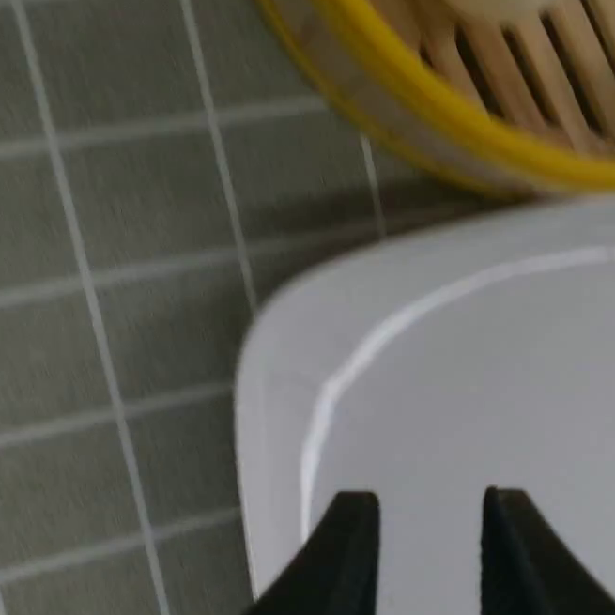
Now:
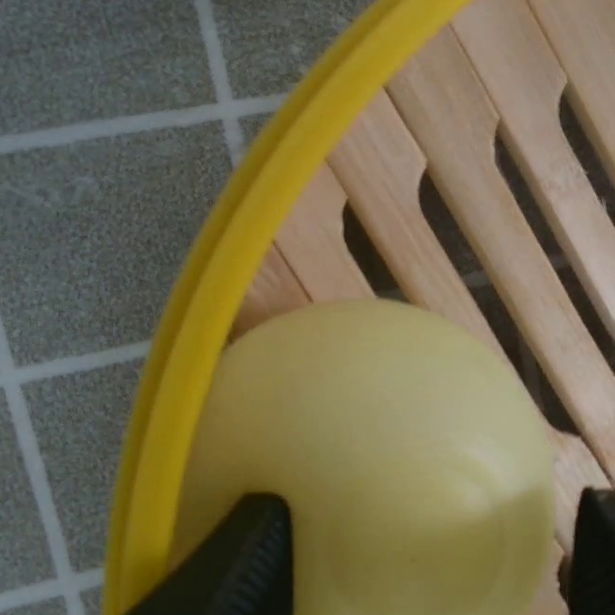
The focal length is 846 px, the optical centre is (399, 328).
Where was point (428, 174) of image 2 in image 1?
out of view
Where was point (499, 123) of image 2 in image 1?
out of view
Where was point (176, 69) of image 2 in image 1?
out of view
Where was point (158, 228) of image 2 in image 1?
out of view
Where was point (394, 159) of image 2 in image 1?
out of view
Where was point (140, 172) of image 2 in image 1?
out of view
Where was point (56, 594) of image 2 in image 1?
out of view
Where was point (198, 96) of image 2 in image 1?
out of view
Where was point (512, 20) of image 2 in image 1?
out of view
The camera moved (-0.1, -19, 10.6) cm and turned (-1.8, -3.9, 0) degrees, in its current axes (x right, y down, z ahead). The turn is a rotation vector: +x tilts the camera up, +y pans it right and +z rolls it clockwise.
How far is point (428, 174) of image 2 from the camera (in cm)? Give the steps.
Match in image 1: out of view, so can't triangulate
Depth by eye ≈ 14.1 cm
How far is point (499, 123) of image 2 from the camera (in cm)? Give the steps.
Match in image 1: out of view, so can't triangulate
Depth by eye ≈ 14.1 cm
